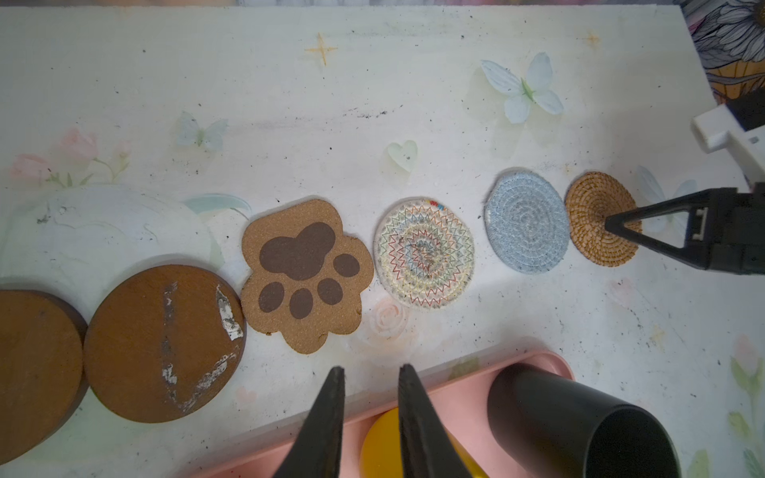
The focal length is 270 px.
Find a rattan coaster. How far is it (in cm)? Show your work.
Position in the image: (599, 198)
Edges: (599, 172), (602, 265)
Span in the image = sqrt((602 - 599)^2 + (265 - 172)^2) = 93 px
Actual span: about 10.8 cm
Distance from the camera = focal length * actual span / span in the image = 270 * 10.8 / 93 = 31.4 cm
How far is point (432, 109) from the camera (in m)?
0.304
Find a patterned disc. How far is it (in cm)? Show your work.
Position in the image: (423, 239)
Edges: (385, 216), (461, 292)
Span in the image = sqrt((461 - 385)^2 + (292 - 216)^2) = 107 px
Actual span: about 10.4 cm
Distance from the camera = focal length * actual span / span in the image = 270 * 10.4 / 107 = 26.2 cm
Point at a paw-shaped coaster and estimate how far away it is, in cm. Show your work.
Position in the image: (312, 266)
Edges: (241, 301), (370, 255)
Span in the image = sqrt((370 - 241)^2 + (301 - 255)^2) = 137 px
Actual span: about 11.7 cm
Distance from the camera = focal length * actual span / span in the image = 270 * 11.7 / 137 = 23.1 cm
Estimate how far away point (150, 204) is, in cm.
23.1
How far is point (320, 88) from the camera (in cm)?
28.0
